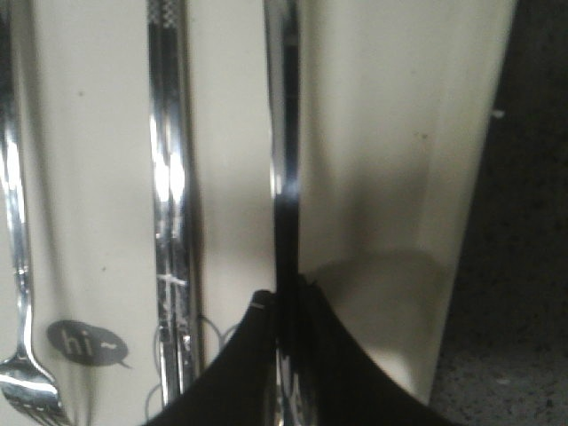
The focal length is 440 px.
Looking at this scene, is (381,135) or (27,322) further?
(27,322)

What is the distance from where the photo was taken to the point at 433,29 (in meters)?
0.101

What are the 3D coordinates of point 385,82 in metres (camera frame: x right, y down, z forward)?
(0.026, -0.029, 0.107)

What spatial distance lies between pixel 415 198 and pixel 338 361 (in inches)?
2.05

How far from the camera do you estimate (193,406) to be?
0.066 meters

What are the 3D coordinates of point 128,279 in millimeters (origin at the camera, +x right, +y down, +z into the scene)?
(-50, 25, 144)

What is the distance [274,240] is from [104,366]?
86 millimetres

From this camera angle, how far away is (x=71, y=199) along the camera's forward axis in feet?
0.457

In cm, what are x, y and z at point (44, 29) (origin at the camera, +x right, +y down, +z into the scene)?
(-6.6, -4.9, 12.4)

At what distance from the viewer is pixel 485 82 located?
10.2cm

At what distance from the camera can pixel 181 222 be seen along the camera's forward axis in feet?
0.433

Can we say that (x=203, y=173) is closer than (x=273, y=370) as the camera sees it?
No

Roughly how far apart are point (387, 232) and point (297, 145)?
0.033 metres

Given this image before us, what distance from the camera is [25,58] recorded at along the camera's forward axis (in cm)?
12.8

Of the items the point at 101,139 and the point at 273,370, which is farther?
the point at 101,139

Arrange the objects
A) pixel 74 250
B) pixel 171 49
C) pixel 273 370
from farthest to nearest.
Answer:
1. pixel 74 250
2. pixel 171 49
3. pixel 273 370

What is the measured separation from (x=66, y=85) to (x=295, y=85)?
68 mm

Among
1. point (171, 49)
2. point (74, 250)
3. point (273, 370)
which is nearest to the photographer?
point (273, 370)

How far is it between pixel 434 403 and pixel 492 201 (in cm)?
6.5

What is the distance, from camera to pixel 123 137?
0.421 ft

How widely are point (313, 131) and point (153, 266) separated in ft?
0.224

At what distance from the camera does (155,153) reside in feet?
0.419

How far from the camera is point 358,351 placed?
0.082 meters
